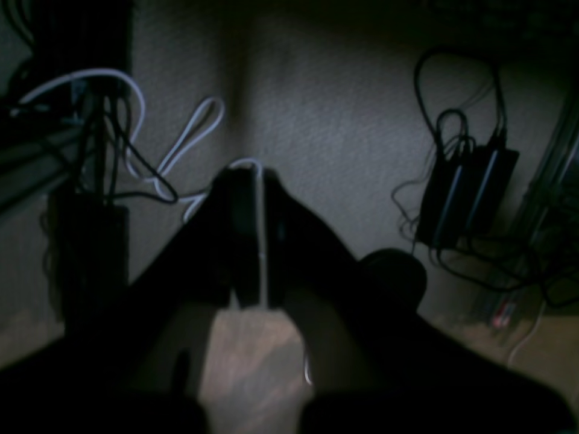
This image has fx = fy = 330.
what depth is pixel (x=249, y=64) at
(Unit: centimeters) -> 56.0
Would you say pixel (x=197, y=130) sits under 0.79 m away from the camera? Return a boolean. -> true
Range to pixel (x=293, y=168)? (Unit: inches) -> 25.7
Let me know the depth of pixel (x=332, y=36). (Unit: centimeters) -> 58.7
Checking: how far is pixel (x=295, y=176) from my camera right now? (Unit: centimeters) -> 66.0
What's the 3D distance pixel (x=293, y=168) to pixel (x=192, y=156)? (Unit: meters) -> 0.196
